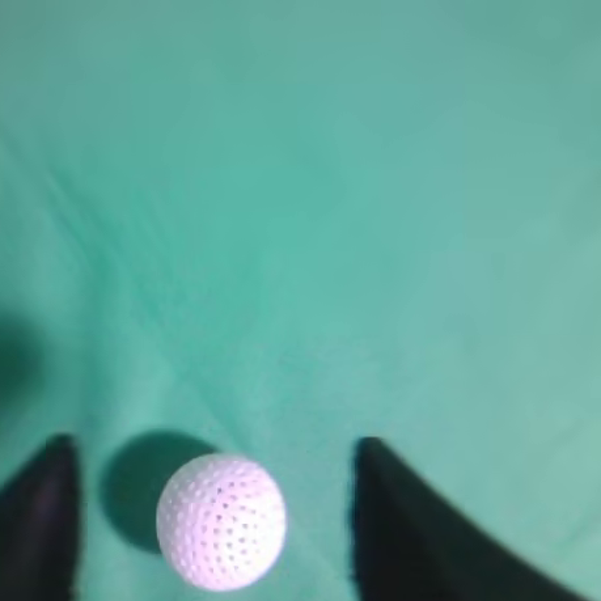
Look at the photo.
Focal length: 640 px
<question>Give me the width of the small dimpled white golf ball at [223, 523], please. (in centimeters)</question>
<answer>It's about 4.4 centimeters across.</answer>
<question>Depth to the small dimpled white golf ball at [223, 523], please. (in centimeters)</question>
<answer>I'd estimate 20.8 centimeters.</answer>
